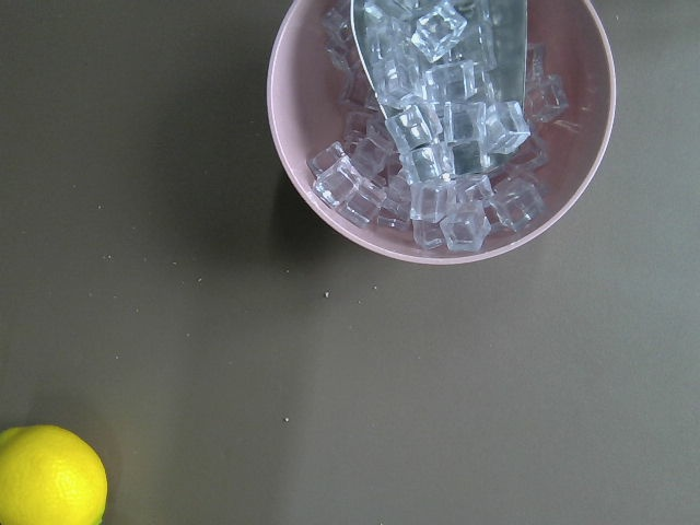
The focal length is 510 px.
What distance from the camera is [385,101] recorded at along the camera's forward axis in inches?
11.80

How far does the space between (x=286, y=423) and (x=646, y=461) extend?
27.2 centimetres

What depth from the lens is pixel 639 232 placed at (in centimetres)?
38.0

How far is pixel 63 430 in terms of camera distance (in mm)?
369

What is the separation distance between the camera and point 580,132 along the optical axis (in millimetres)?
313

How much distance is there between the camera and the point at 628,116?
0.383m

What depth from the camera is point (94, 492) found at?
35.4 centimetres

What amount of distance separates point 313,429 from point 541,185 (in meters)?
0.240

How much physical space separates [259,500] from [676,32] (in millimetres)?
478

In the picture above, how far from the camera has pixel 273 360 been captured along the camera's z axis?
387mm

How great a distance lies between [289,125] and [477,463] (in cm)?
27.9

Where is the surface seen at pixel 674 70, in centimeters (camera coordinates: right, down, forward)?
(24.5, -14.5, 38.2)

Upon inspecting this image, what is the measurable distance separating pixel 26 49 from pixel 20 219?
13.5cm

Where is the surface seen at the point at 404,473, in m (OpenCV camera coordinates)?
(0.040, 0.160, 0.382)

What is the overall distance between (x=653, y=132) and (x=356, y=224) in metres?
0.243

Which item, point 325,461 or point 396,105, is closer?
point 396,105

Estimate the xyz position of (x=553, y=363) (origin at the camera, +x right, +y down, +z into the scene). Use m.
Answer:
(0.152, 0.077, 0.380)

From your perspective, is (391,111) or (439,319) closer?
(391,111)

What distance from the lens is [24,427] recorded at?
0.392 m

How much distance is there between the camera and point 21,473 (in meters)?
0.334

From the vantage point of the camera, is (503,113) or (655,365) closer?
(503,113)
